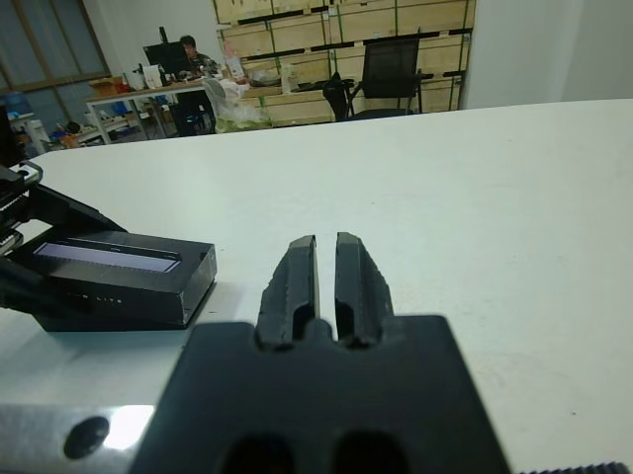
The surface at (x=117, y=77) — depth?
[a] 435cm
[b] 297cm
b
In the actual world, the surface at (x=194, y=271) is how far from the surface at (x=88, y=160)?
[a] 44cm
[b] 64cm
b
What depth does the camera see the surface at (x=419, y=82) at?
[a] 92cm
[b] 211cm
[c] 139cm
b
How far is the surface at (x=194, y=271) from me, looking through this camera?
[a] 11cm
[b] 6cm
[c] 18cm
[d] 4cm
c
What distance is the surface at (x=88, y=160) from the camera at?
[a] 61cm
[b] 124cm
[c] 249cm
a
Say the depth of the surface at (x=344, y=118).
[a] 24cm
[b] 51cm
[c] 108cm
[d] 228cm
d
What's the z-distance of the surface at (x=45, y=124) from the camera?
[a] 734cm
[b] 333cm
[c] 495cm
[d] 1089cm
b
